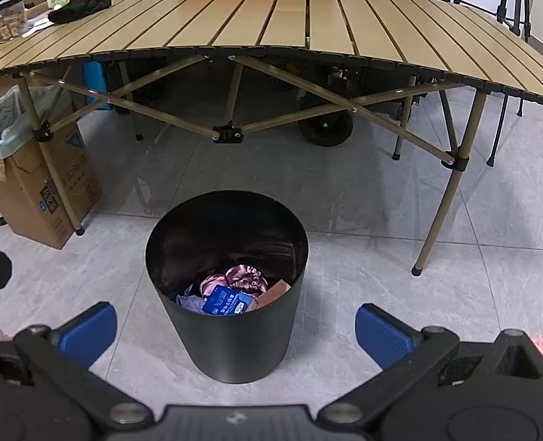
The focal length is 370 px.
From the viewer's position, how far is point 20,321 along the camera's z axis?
2.216ft

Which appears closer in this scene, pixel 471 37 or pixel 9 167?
pixel 471 37

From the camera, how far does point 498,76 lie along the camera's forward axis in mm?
398

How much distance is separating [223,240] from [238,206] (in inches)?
3.33

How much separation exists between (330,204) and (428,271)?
30.4cm

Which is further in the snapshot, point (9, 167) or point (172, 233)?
point (9, 167)

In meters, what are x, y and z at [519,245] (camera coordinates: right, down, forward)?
(0.692, 0.070, 0.846)

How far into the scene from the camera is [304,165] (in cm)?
105.5

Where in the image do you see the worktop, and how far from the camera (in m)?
(286, 27), 0.468 m

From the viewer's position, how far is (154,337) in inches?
26.77

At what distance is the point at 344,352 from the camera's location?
26.29 inches

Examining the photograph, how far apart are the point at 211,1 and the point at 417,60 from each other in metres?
0.427

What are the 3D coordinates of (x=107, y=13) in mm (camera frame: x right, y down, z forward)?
(-330, -431, 613)

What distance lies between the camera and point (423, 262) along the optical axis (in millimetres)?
762

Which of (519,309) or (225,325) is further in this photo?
(519,309)

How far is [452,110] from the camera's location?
4.378ft

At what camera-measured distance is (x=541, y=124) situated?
52.54 inches

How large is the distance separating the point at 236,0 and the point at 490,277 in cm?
84.1
